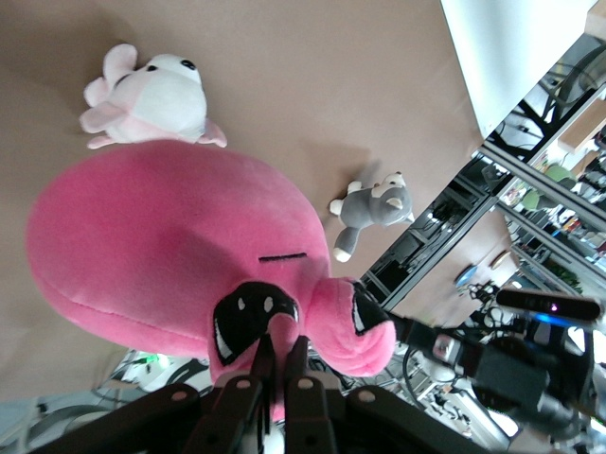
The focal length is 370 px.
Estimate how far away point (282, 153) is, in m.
0.76
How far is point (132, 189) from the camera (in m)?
0.17
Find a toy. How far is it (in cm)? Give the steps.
Pixel: (161, 237)
Edges: (41, 193), (395, 336)
Apparent size = sqrt((395 - 41)^2 + (336 - 193)^2) = 382 px
Actual size ≈ 18.5 cm
Depth = focal length * actual size / apparent size = 370 * 18.5 / 382 = 17.9 cm
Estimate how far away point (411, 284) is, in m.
2.02
